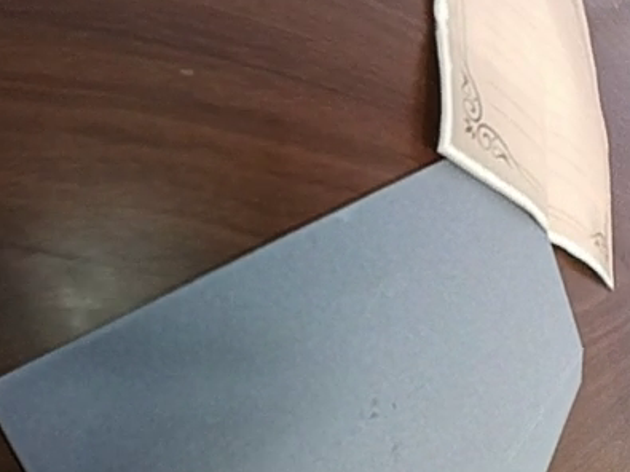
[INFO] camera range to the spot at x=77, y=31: 11.0 centimetres
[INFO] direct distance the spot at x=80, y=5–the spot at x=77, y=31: 0.7 centimetres
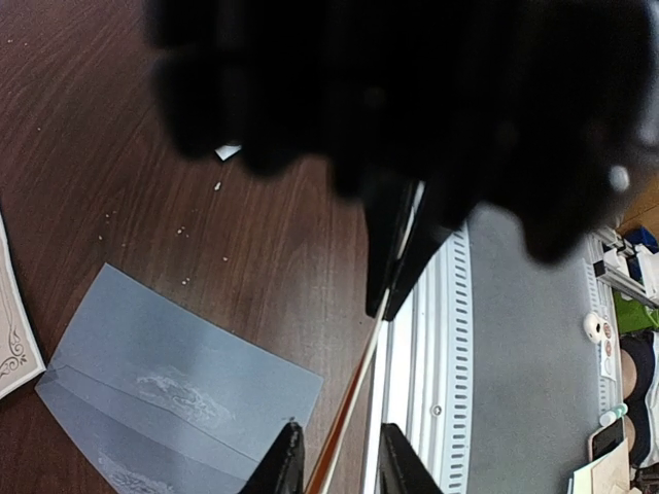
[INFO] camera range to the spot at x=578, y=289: 51.9 centimetres
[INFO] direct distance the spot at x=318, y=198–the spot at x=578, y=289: 49.1 centimetres
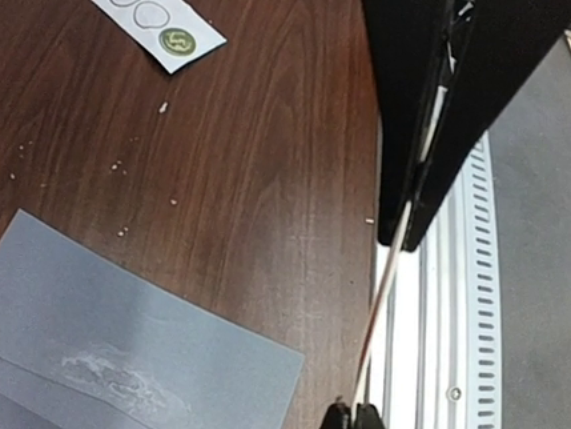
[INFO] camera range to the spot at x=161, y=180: 31.1 centimetres
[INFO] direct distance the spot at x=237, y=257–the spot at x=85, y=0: 25.9 centimetres
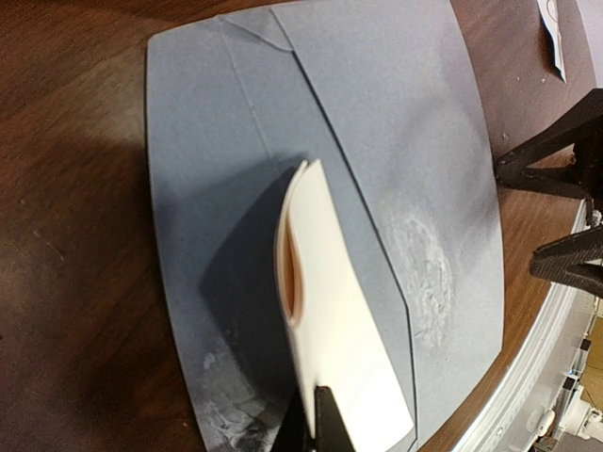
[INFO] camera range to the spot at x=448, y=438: 17.6 centimetres
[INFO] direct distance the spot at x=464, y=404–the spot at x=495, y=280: 9.0 centimetres
